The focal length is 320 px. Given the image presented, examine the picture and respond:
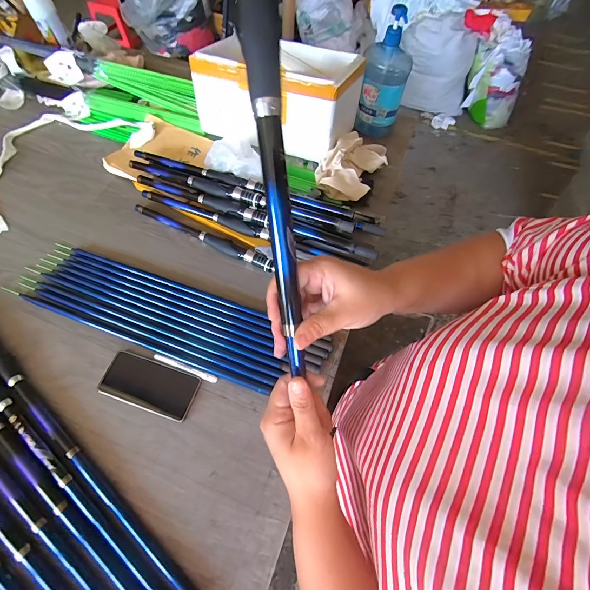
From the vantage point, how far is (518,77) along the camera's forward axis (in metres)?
1.998

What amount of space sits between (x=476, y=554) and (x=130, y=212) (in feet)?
2.576

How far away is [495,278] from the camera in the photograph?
0.345 metres

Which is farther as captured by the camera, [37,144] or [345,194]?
[37,144]

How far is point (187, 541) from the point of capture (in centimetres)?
46.0

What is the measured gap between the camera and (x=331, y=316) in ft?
0.881

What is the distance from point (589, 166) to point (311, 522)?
193.1 centimetres

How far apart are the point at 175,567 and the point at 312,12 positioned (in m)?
2.770

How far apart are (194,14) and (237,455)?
2.670m

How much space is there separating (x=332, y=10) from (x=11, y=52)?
201.1 centimetres

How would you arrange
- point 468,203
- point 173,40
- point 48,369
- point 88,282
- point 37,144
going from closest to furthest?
point 48,369
point 88,282
point 37,144
point 468,203
point 173,40

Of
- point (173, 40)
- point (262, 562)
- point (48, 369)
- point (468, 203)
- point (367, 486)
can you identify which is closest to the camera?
point (367, 486)

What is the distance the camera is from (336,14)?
82.72 inches

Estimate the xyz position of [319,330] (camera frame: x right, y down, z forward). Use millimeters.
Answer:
(20, 29, 265)

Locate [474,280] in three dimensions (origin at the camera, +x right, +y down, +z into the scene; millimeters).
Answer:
(188, -16, 335)

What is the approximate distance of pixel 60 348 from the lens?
0.574 m

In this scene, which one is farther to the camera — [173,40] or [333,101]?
[173,40]

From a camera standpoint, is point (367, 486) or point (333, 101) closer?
point (367, 486)

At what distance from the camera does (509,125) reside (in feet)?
7.233

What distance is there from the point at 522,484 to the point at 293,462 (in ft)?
0.520

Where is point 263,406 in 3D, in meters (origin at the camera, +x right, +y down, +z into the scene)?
(-0.054, 0.186, 0.539)

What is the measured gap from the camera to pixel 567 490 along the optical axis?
0.553 feet

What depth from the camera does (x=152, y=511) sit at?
47.6 centimetres
